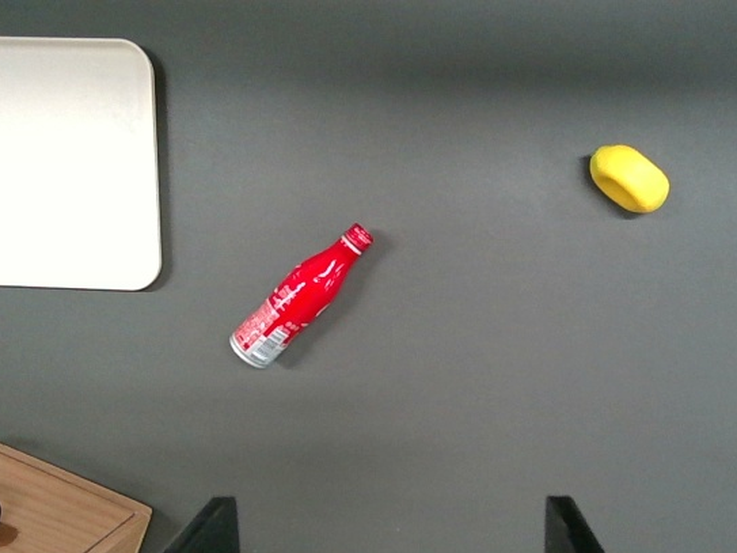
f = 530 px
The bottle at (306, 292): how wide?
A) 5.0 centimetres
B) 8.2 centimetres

A

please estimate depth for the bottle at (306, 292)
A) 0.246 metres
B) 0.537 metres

B

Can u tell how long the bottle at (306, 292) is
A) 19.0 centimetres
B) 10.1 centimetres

A

